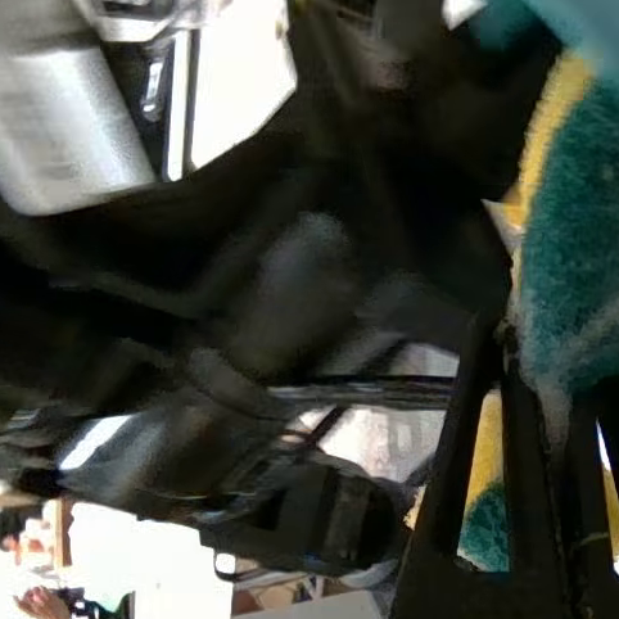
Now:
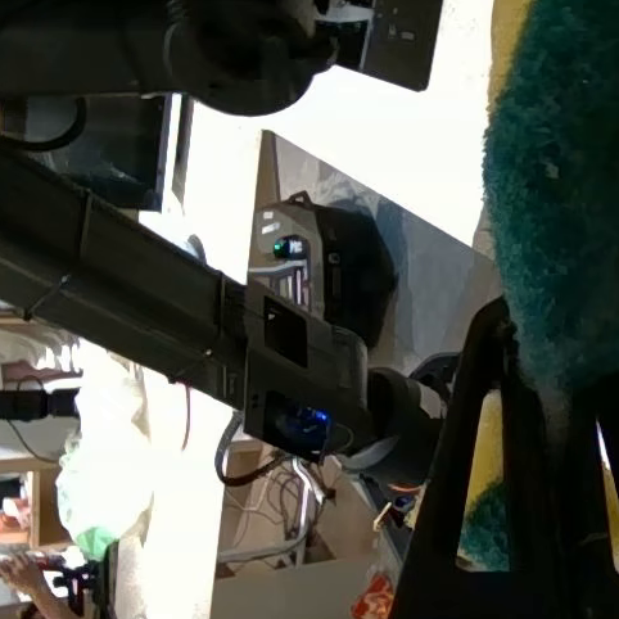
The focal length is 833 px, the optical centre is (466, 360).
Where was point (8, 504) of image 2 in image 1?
[31, 525]
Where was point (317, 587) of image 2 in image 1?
out of view
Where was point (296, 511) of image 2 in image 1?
hidden
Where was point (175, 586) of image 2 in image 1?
out of view
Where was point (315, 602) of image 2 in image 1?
out of view
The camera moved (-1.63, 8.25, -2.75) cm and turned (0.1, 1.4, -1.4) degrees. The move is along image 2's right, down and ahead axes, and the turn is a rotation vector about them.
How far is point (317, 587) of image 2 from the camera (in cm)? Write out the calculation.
Match in image 1: out of view, so can't triangulate
Depth ≈ 227.5 cm
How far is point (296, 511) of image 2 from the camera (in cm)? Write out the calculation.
Match in image 1: hidden, so can't triangulate
Depth ≈ 310.8 cm
